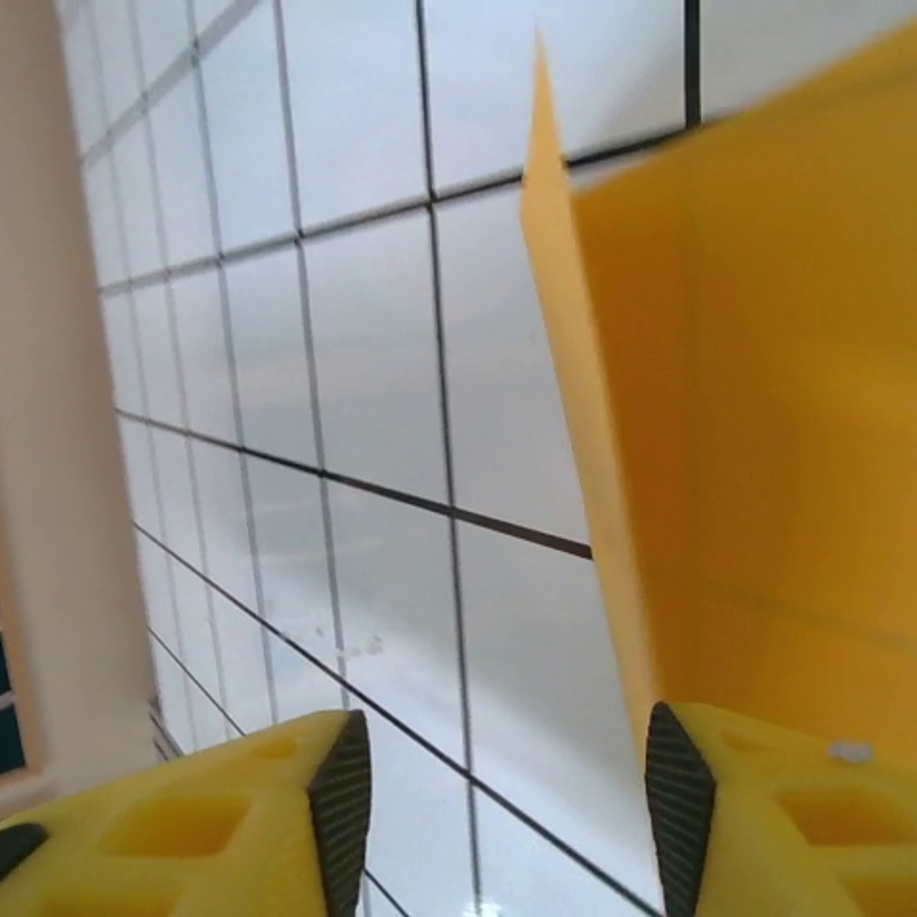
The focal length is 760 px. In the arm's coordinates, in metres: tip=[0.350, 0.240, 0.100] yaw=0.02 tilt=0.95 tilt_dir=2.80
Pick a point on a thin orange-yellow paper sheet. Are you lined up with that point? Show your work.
Thin orange-yellow paper sheet: at (757, 295)
Spot straight below the gripper: (864, 590)
Error right in the picture ≈ -0.024 m
Error up in the picture ≈ 0.056 m
Picture right, in the arm's axes = (cos(yaw), sin(yaw)) = (cos(0.02), sin(0.02)) = (1.000, 0.020)
Picture up, in the arm's axes = (-sin(yaw), cos(yaw)) = (-0.020, 1.000)
Move = error right × picture right + error up × picture up = -0.024 × (1.000, 0.020) + 0.056 × (-0.020, 1.000) = (-0.025, 0.056) m
Goal = tip + move = (0.350, 0.240) + (-0.025, 0.056) = (0.325, 0.296) m
Length of the move = √((-0.025)² + 0.056²) = 0.061 m
Lined up (within 0.02 m)? 0.061 ≥ 0.02, so no
